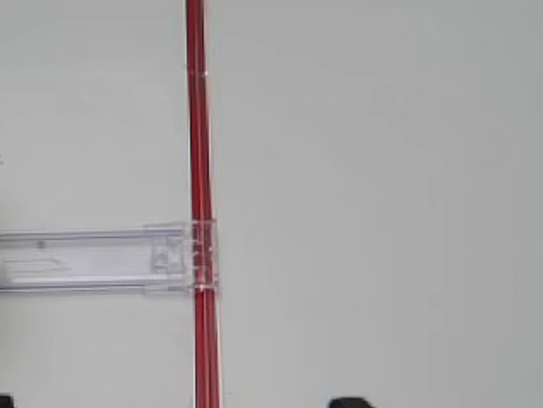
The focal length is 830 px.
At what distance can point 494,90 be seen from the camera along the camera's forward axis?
49.1 cm

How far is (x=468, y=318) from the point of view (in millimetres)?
398

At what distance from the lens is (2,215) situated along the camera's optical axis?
41.7cm

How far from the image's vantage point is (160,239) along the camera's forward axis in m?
0.414

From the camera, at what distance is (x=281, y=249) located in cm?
41.4

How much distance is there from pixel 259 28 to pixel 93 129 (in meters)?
0.126

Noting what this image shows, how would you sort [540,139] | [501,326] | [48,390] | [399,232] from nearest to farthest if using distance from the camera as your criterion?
[48,390], [501,326], [399,232], [540,139]

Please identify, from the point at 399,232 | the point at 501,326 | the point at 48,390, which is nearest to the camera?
the point at 48,390

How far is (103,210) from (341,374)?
5.74 inches

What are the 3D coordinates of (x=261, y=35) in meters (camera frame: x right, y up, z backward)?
(-0.007, 0.102, -0.512)

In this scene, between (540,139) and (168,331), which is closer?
(168,331)

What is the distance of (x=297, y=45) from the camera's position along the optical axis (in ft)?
1.666

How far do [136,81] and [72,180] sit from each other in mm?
80

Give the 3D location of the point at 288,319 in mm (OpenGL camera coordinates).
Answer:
(8, -54, -390)

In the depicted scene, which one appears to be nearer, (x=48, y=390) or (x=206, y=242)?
(x=48, y=390)

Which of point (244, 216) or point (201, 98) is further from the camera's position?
point (201, 98)

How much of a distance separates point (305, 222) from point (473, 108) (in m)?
0.124

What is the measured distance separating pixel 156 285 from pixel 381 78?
0.615 ft

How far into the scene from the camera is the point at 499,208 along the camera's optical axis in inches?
17.24

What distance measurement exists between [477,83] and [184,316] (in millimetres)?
223

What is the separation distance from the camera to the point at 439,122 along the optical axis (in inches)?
18.62

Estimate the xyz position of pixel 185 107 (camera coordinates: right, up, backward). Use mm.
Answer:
(-48, 55, -471)

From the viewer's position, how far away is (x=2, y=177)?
0.432 m
